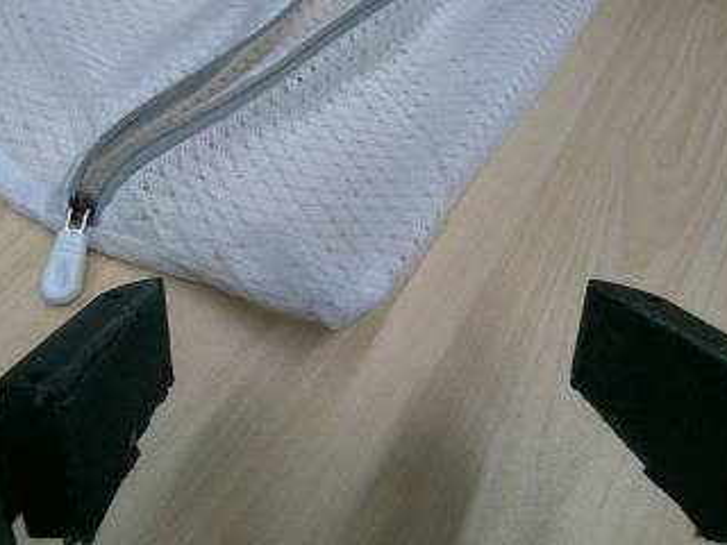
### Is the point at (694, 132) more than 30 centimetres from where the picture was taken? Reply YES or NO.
NO

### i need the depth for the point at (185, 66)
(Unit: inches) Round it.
Its depth is about 7 inches.

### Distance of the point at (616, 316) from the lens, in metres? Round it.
About 0.09 metres.

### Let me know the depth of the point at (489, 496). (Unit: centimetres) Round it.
Roughly 12 centimetres.

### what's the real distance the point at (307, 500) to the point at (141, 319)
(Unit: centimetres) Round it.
That's roughly 6 centimetres.

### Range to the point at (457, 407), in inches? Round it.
Somewhere near 5 inches.

